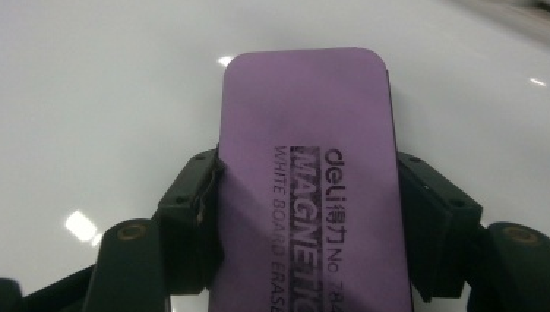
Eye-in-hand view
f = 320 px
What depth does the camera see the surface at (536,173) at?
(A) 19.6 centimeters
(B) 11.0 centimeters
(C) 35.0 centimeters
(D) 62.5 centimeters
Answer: B
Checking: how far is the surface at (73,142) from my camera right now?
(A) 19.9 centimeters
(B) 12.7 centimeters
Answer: B
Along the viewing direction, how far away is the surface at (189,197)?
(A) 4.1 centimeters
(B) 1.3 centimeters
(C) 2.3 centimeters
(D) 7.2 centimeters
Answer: D
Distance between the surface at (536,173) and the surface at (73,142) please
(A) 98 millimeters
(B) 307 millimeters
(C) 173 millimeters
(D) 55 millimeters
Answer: C
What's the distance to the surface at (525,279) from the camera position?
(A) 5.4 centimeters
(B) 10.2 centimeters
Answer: A
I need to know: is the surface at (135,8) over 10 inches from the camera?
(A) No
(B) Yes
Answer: A
